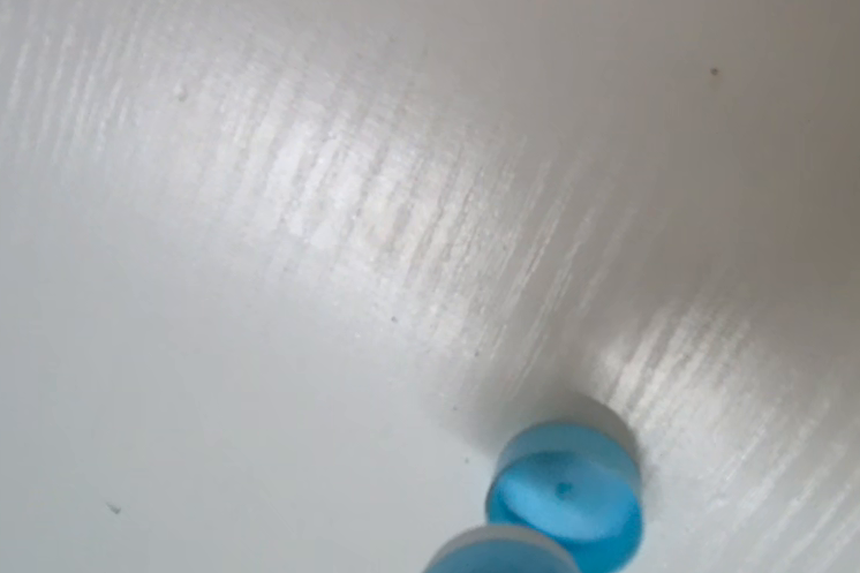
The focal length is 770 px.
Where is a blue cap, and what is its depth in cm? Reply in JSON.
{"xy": [568, 482], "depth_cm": 12.7}
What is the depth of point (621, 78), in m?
0.111
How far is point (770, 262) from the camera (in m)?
0.118
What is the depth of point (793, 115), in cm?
11.0
